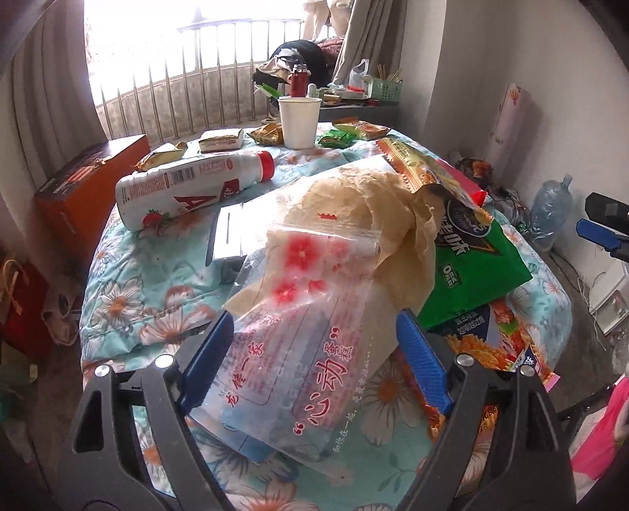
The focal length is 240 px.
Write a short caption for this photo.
Snack packets and wrappers on a floral-covered table
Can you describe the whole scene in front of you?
A table with a light blue floral cover is cluttered with snack packets, plastic and paper packaging, a white bottle with a red cap and a white cup. Two dark gripper arms with blue pads reach in from the bottom of the view. Behind the table is a bright window with curtains and a railing, and a clear water bottle stands to the right.
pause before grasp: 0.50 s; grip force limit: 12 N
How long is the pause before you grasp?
The pause before grasping is 0.50 s.
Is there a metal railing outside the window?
Yes, there is.
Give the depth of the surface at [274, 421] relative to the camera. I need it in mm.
93
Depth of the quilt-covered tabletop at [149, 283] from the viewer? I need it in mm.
189
